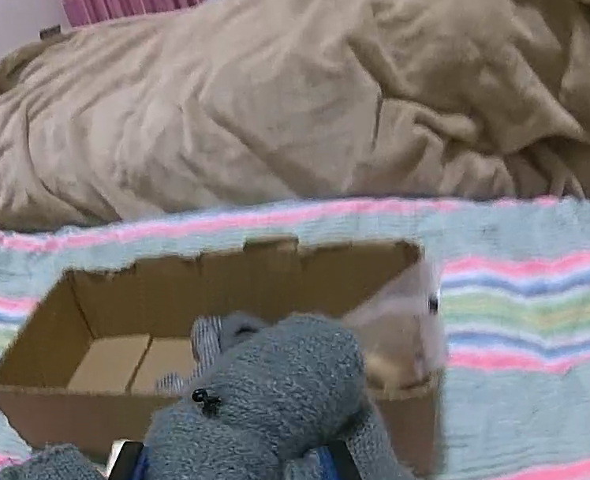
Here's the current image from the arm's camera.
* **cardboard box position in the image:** x=52, y=353
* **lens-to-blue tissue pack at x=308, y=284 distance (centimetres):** can't see any blue tissue pack
